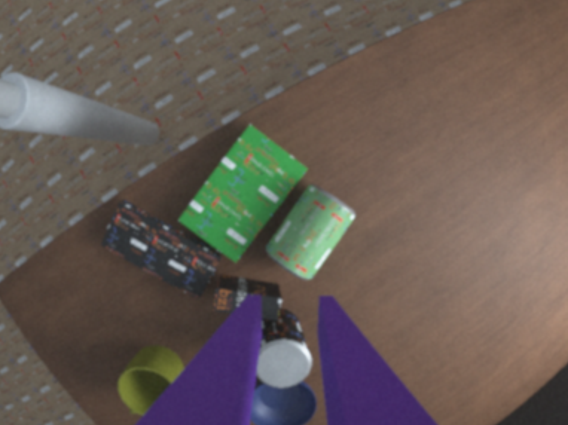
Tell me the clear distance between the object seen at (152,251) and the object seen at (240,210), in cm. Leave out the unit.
0.8
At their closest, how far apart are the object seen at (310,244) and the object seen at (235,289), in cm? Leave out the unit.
3.7
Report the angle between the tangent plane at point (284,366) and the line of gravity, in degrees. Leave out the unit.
90
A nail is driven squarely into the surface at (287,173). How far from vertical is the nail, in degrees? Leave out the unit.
0
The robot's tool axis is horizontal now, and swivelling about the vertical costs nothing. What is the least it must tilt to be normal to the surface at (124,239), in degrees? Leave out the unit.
90
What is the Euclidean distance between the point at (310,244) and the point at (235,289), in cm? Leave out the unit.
11.6
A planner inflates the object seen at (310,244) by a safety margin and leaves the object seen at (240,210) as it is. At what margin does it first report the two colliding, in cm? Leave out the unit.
1.5
